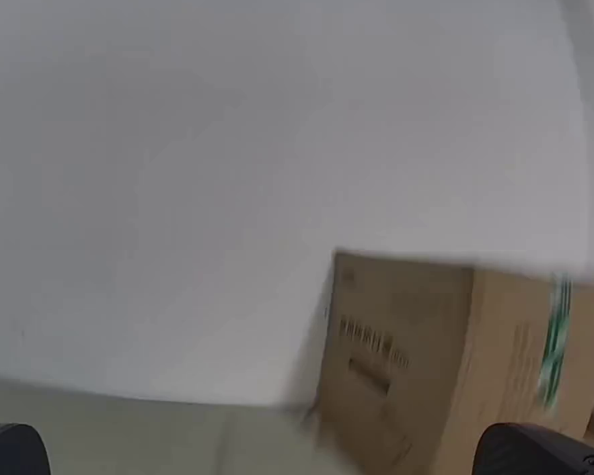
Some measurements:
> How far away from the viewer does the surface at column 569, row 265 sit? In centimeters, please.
163.4 cm
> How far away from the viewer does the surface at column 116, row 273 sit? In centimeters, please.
96.4 cm
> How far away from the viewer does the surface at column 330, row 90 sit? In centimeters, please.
115.9 cm
